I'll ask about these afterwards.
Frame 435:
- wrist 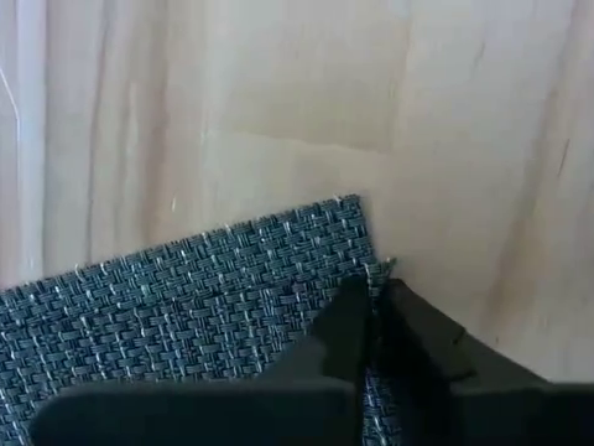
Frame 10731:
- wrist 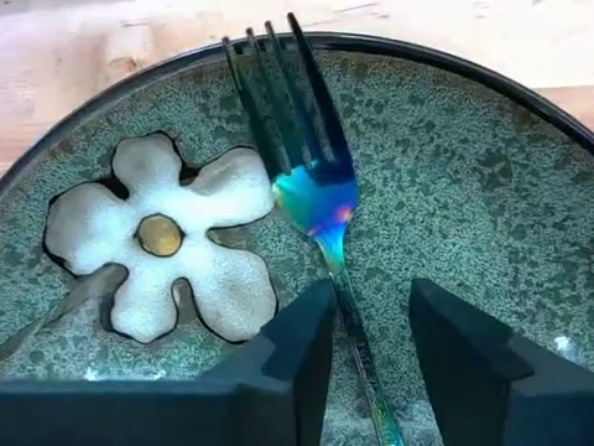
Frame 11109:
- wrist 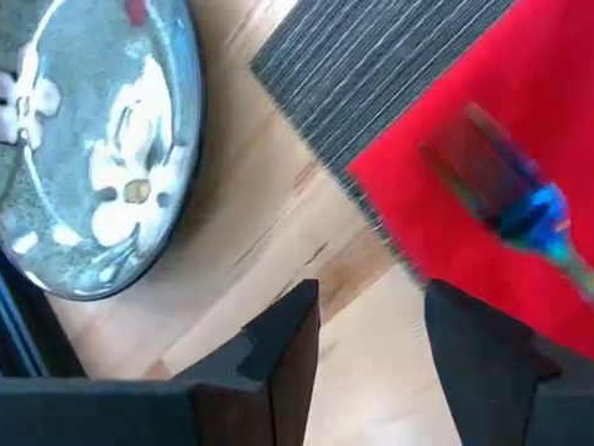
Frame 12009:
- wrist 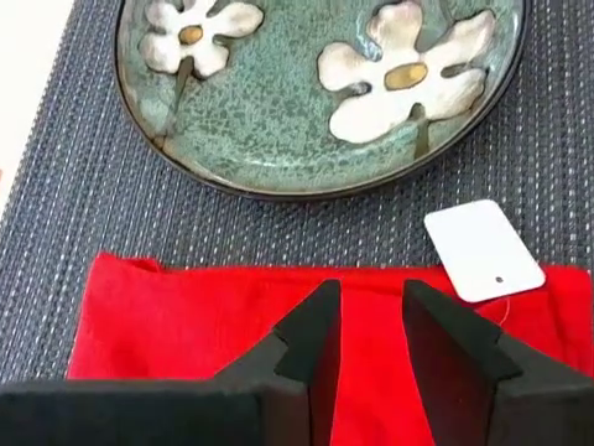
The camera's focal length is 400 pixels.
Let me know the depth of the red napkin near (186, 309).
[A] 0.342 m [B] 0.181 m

[B] 0.181 m

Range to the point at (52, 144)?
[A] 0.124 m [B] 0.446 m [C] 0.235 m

[C] 0.235 m

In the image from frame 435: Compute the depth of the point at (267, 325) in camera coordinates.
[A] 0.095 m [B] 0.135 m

[A] 0.095 m

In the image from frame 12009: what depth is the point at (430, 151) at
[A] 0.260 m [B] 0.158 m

[B] 0.158 m

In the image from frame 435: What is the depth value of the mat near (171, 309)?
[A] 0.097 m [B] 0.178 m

[A] 0.097 m

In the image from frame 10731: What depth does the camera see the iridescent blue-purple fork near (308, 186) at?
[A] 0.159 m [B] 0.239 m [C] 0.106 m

[C] 0.106 m

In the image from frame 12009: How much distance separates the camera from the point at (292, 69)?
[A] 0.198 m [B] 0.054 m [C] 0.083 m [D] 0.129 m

[A] 0.198 m

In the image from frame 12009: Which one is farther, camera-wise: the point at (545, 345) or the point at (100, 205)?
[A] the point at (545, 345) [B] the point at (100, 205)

[B] the point at (100, 205)

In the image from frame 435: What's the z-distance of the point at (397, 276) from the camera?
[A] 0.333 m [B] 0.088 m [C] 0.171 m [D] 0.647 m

[B] 0.088 m

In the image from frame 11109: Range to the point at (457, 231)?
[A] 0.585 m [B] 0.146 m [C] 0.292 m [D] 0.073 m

[B] 0.146 m

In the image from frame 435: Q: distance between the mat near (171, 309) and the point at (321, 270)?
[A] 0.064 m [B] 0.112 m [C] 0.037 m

[C] 0.037 m

